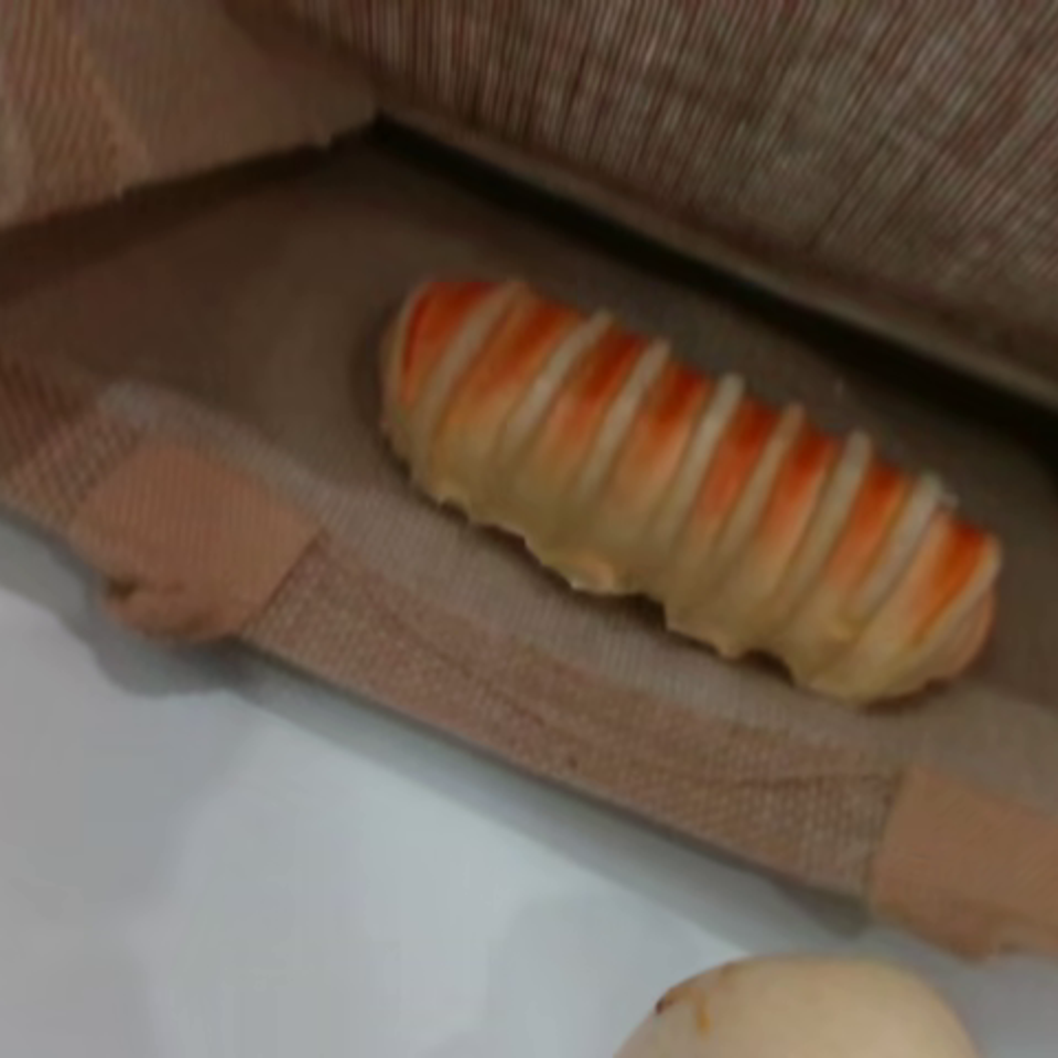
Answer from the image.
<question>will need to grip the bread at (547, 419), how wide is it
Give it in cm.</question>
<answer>Best guess: 5.2 cm.</answer>
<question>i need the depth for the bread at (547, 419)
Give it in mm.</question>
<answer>Roughly 273 mm.</answer>
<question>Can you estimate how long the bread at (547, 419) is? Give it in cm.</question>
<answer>My estimate is 13.9 cm.</answer>
